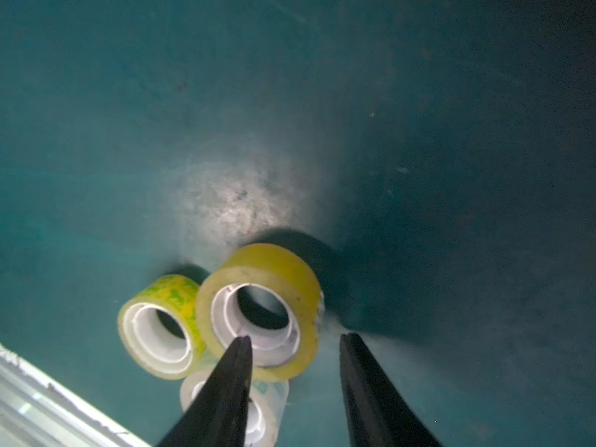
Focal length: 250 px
[request] distance camera the green-printed roll at (170, 290)
[centimetres]
[reply] 10.9 centimeters
[request] Please report the distance between the lens and the point at (133, 124). [centimetres]
[reply] 10.1 centimeters
[request] Can you tell me whether the point at (405, 70) or the point at (19, 383) is closer to the camera?
[reply] The point at (405, 70)
[request] Which is nearer to us in this shot, the point at (455, 248) or the point at (106, 412)?
[reply] The point at (455, 248)
[request] depth of the point at (269, 65)
[centimetres]
[reply] 8.4 centimeters
